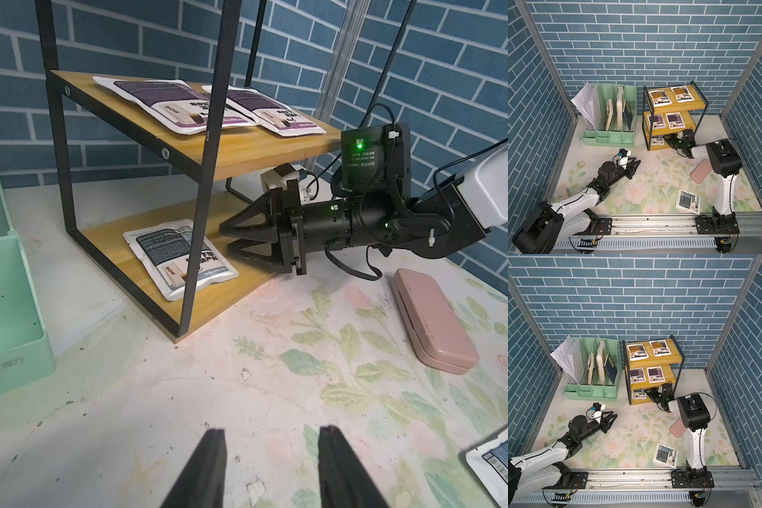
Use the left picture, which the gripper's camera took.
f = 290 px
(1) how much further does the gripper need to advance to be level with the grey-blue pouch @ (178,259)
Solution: around 25.1 cm
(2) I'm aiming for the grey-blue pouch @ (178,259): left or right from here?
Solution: left
